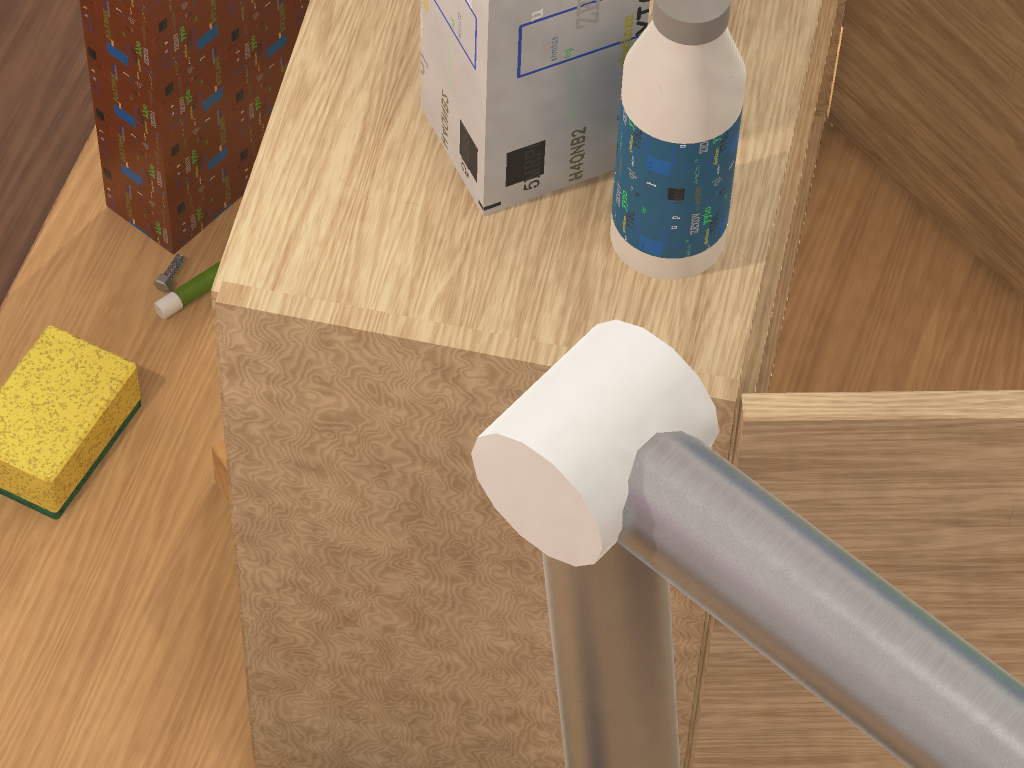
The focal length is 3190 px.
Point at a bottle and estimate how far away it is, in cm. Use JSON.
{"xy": [677, 140], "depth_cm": 127.0}
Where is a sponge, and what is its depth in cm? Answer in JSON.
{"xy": [61, 418], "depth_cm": 175.0}
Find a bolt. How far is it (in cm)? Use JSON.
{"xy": [167, 277], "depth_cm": 184.6}
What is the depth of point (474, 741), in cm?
159.5
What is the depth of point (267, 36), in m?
1.809
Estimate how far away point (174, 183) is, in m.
1.819
